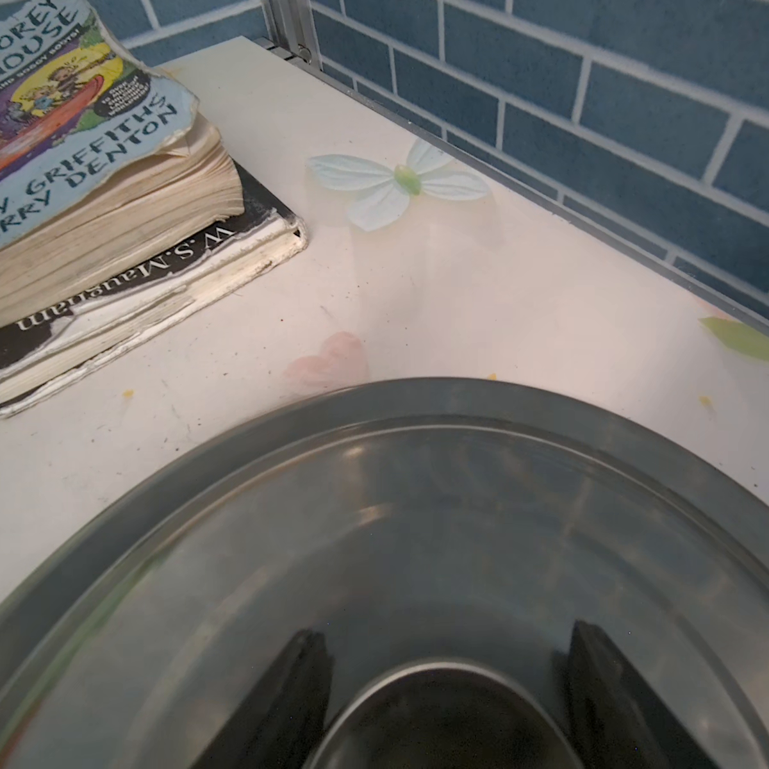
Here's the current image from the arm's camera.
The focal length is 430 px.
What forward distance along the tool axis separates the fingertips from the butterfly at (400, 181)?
Around 225 millimetres.
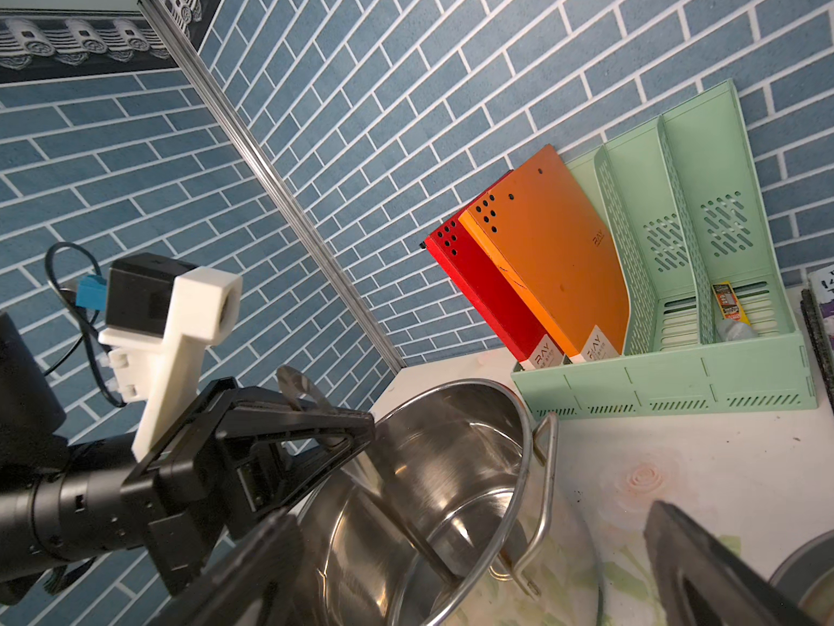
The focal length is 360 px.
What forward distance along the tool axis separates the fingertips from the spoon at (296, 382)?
Around 118 millimetres.
